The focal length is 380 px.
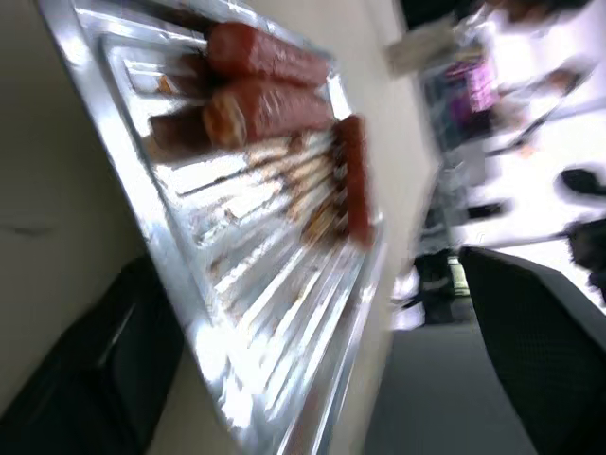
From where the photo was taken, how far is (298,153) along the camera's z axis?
0.162 m

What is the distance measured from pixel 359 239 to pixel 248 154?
92 millimetres

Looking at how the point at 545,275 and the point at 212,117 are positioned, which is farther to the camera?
the point at 212,117

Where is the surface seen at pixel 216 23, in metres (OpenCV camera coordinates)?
(-0.026, -0.062, 0.112)

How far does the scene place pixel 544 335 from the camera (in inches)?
2.61

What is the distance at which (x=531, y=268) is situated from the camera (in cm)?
7.3

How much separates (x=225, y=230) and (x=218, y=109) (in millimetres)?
34

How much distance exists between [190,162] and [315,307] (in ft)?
0.272

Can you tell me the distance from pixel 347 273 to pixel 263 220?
0.075m

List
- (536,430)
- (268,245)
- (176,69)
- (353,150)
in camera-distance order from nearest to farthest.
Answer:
(536,430)
(176,69)
(268,245)
(353,150)

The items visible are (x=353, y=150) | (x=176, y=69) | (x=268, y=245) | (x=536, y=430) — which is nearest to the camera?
(x=536, y=430)

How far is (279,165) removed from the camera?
146 mm

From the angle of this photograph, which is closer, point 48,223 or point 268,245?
point 48,223

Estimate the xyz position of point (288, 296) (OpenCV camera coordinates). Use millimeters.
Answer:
(-5, 24, 136)

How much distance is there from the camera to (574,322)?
0.060 metres

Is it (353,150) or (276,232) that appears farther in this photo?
(353,150)

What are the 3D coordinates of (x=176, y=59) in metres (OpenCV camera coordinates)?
(-0.033, -0.044, 0.096)

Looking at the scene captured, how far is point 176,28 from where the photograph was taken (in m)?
0.098

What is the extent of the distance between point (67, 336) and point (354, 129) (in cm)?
17.7

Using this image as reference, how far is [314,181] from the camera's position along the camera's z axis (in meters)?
0.173

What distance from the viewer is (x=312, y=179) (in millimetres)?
171

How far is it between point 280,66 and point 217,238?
59mm

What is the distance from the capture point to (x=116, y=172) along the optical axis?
0.066m
